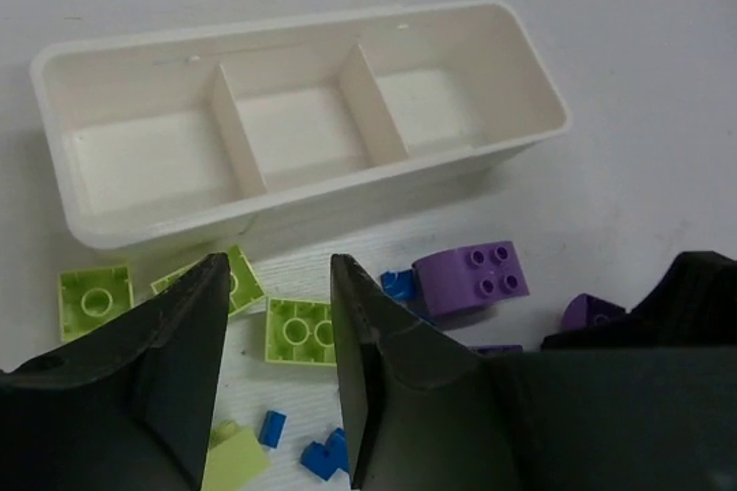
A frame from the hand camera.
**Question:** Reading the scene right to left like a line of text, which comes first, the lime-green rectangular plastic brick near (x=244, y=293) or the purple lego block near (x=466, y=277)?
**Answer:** the purple lego block

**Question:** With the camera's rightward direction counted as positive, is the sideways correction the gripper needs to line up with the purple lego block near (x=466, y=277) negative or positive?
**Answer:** positive

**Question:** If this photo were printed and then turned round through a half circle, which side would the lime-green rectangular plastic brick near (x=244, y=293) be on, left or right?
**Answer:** right

